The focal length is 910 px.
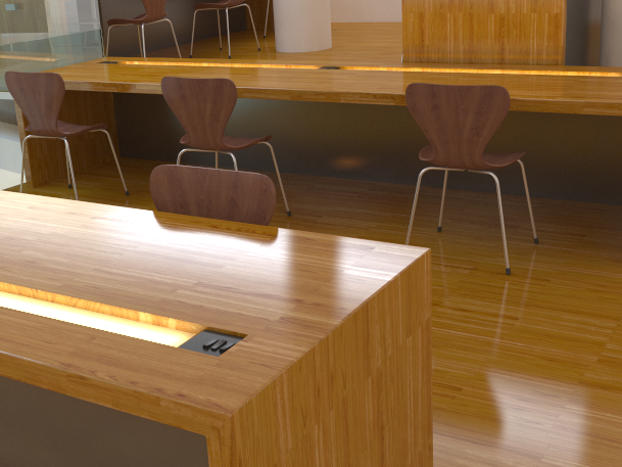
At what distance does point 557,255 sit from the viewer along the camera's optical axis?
3.54 meters

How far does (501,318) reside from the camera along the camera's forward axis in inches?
119

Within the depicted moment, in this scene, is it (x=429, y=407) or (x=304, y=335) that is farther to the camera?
(x=429, y=407)

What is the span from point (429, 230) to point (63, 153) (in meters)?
2.26

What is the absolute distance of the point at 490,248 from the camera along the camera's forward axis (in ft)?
12.0

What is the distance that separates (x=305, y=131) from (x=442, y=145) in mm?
1490

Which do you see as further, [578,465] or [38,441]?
[578,465]

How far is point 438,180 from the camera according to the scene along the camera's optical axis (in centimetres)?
447

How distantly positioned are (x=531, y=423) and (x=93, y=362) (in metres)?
1.34

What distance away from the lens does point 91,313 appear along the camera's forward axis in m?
1.73

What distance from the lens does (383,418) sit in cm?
181

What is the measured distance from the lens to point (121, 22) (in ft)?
19.2

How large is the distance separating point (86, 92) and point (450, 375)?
3.24 m

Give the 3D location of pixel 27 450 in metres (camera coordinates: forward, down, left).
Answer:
(1.60, 0.39, 0.51)

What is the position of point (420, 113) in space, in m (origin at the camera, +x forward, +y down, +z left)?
(3.36, -0.44, -0.40)

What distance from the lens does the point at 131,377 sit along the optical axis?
4.69ft

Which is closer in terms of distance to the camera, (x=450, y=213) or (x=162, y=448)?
(x=162, y=448)

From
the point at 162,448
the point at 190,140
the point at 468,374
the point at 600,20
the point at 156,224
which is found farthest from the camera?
the point at 600,20

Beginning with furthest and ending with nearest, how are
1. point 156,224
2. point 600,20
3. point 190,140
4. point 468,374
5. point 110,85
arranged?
point 600,20 > point 110,85 > point 190,140 > point 468,374 > point 156,224

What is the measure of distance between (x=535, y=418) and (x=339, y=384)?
0.99 metres

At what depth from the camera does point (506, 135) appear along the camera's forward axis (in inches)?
167

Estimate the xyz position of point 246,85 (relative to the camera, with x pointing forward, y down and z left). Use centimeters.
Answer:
(404, -66, 29)

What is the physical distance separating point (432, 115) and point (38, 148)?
2.47 m
